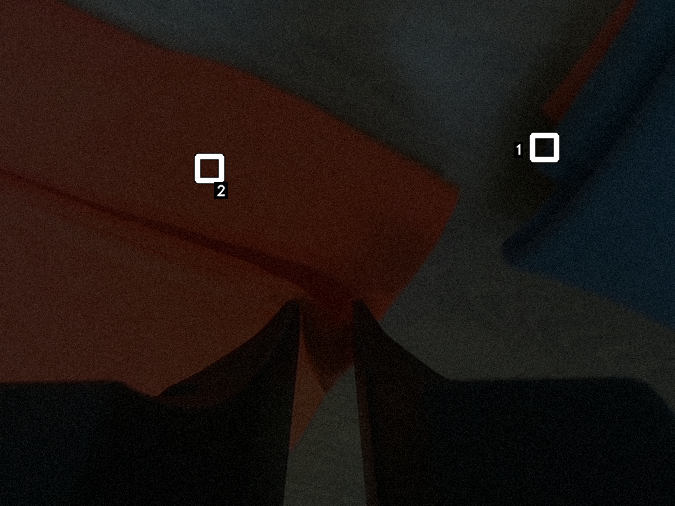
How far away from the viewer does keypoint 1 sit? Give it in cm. 14.5cm
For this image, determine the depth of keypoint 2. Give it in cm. 14.5cm
